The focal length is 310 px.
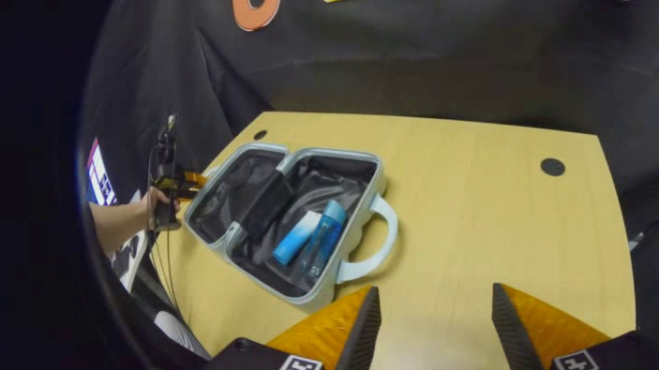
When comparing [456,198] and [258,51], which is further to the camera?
[258,51]

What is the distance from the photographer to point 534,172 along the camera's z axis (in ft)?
1.625

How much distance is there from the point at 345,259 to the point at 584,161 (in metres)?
0.520

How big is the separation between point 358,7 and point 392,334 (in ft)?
2.502

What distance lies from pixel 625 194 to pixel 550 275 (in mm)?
579

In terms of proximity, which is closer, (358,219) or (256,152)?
(358,219)

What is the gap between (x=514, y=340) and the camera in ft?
0.292

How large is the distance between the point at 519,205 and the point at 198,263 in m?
0.661

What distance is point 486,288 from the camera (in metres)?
0.378

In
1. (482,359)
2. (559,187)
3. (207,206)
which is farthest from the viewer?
(207,206)

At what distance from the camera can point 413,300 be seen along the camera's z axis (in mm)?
407

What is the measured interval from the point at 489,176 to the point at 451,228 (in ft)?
0.509

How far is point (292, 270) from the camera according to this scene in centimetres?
48.8

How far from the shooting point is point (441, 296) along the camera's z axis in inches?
15.57

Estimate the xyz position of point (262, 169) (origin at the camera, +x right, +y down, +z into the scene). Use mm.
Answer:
(-153, -40, 679)

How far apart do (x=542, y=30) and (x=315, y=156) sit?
561mm

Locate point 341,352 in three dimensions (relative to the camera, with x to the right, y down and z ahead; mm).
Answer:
(-1, 66, 94)

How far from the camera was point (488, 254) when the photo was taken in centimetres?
41.5

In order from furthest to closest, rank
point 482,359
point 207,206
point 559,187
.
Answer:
point 207,206
point 559,187
point 482,359

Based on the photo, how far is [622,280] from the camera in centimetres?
26.9

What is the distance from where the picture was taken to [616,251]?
12.00 inches

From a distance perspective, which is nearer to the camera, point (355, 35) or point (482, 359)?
point (482, 359)

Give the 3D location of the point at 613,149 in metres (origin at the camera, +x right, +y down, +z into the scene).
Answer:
(0.692, -0.107, 0.521)
